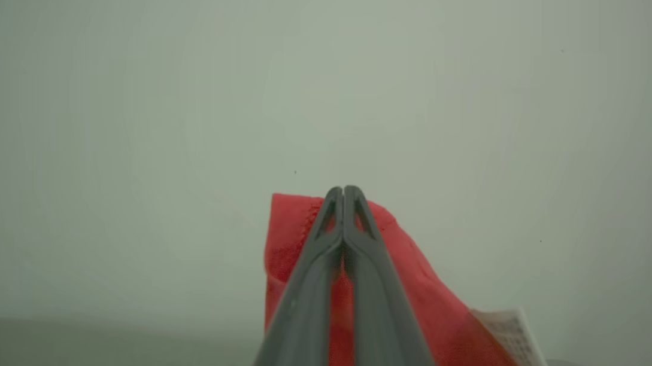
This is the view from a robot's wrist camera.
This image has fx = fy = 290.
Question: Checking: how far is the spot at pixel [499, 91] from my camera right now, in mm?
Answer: Close to 560 millimeters.

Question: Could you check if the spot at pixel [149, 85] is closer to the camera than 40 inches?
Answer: Yes.

